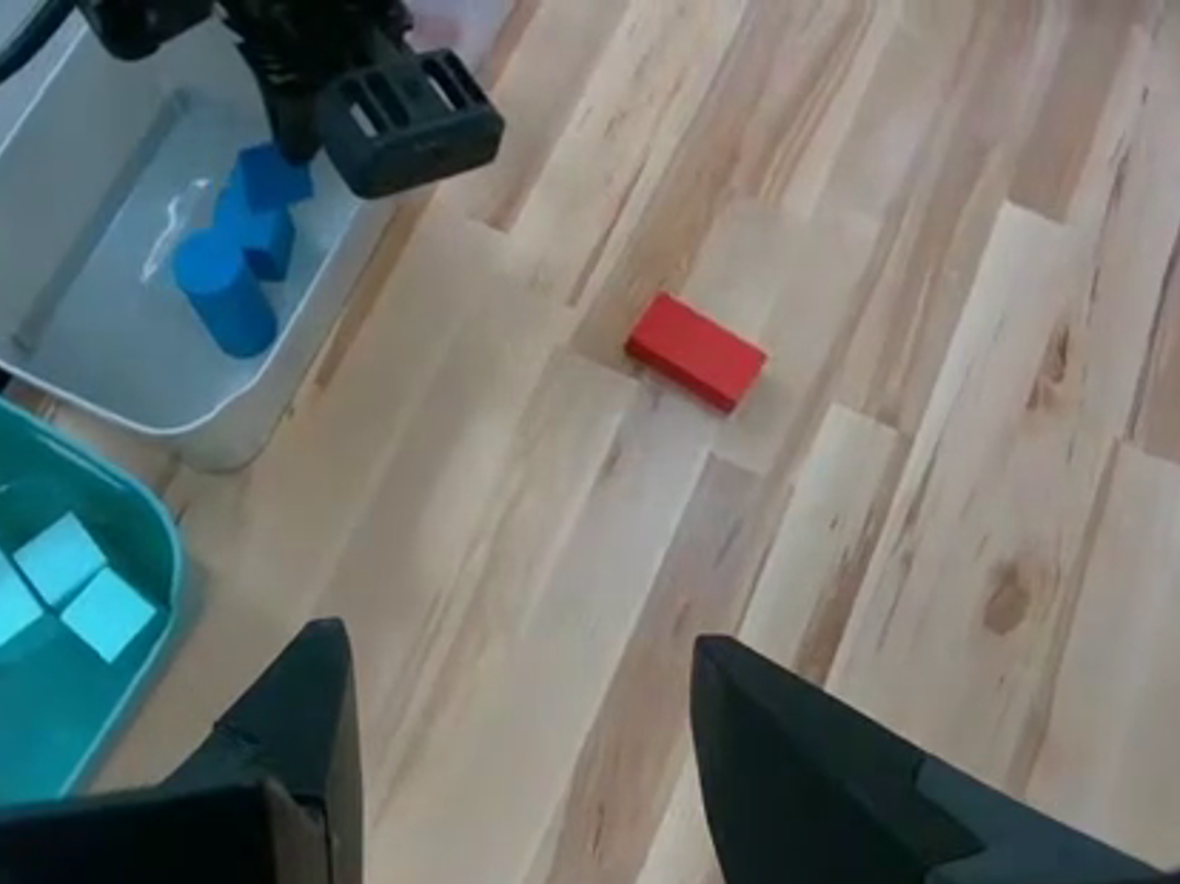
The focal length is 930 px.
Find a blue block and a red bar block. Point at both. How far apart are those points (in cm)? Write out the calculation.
Blue block: pixel (215, 275), depth ~ 38.2 cm
Red bar block: pixel (711, 360), depth ~ 42.9 cm
Offset across the image ~ 21.7 cm
Depth offset = 42.9 - 38.2 = 4.7 cm
Total distance = sqrt(offset across the image**2 + depth offset**2) = sqrt(21.7**2 + 4.7**2) = 22.2 cm
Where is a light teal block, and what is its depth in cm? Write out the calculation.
Location: (106, 614)
Opposite edges: (83, 589), (133, 639)
Apparent size = sqrt((133 - 83)**2 + (639 - 589)**2) = 71 px
Real size ~ 3.0 cm
Depth = focal length * real size / apparent size = 930 * 3.0 / 71 = 39.3 cm
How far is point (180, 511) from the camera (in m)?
0.42
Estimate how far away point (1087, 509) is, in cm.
42.9
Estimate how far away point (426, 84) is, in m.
0.30
